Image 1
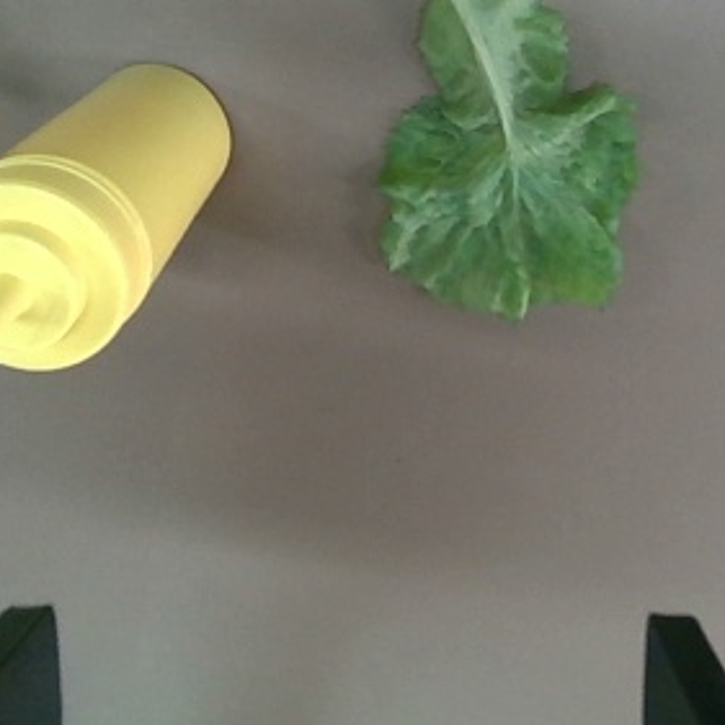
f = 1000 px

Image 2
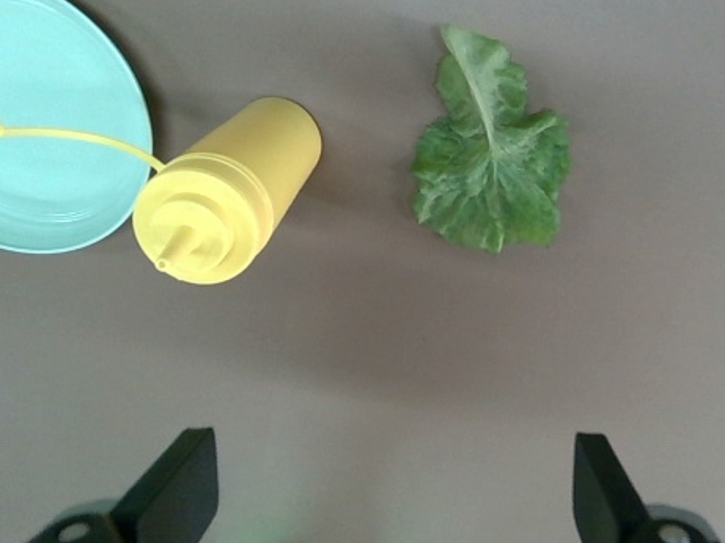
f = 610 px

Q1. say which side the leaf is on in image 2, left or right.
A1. Right

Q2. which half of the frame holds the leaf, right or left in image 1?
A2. Right

